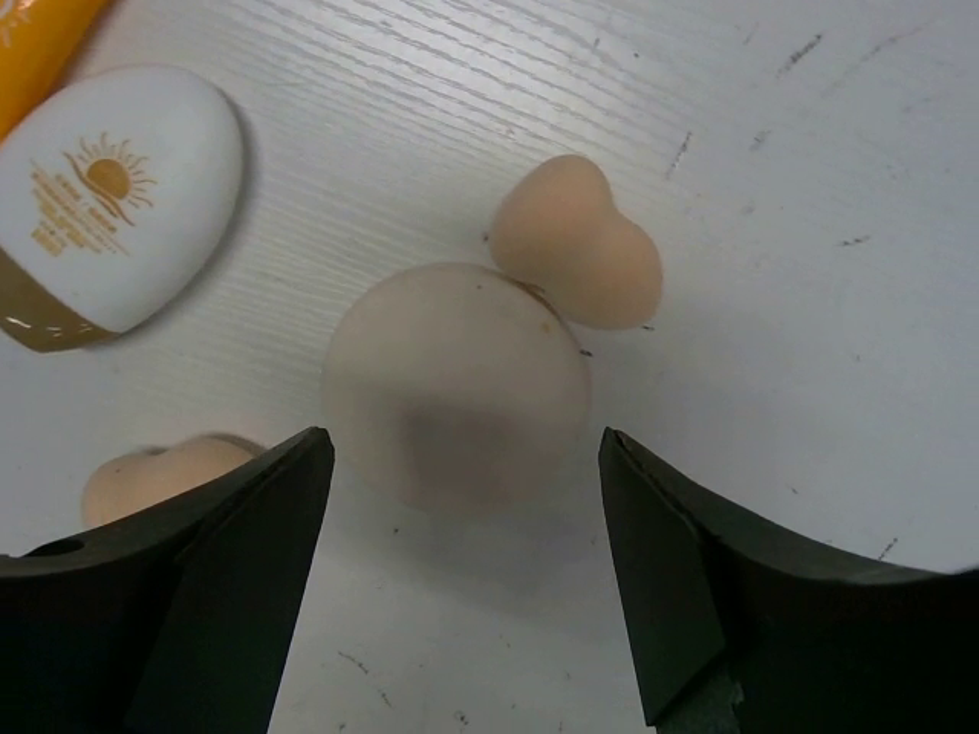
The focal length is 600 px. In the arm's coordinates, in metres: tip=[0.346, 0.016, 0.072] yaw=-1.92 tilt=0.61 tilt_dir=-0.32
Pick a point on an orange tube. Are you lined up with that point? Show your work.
Orange tube: at (42, 31)
Going straight down, the gripper lands at: (475, 376)
Gap right in the picture ~ -0.121 m
Gap up in the picture ~ 0.103 m
Picture right, in the arm's axes = (cos(yaw), sin(yaw)) = (cos(-1.92), sin(-1.92)) = (-0.342, -0.940)
Picture up, in the arm's axes = (-sin(yaw), cos(yaw)) = (0.940, -0.342)
Move = gap right * picture right + gap up * picture up = -0.121 * (-0.342, -0.940) + 0.103 * (0.940, -0.342) = (0.138, 0.079) m
Target = tip + move = (0.346, 0.016) + (0.138, 0.079) = (0.484, 0.095) m
Distance to move = sqrt(0.138**2 + 0.079**2) = 0.159 m
Lined up (within 0.02 m)? 0.159 >= 0.02, so no
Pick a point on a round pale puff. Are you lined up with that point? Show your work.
Round pale puff: at (456, 383)
Going straight down, the gripper lands at: (475, 376)
Gap right in the picture ~ -0.008 m
Gap up in the picture ~ -0.003 m
Picture right, in the arm's axes = (cos(yaw), sin(yaw)) = (cos(-1.92), sin(-1.92)) = (-0.342, -0.940)
Picture up, in the arm's axes = (-sin(yaw), cos(yaw)) = (0.940, -0.342)
Move = gap right * picture right + gap up * picture up = -0.008 * (-0.342, -0.940) + (-0.003) * (0.940, -0.342) = (0.000, 0.009) m
Target = tip + move = (0.346, 0.016) + (0.000, 0.009) = (0.346, 0.025) m
Distance to move = sqrt(0.000**2 + 0.009**2) = 0.009 m
Lined up (within 0.02 m)? 0.009 < 0.02, so yes
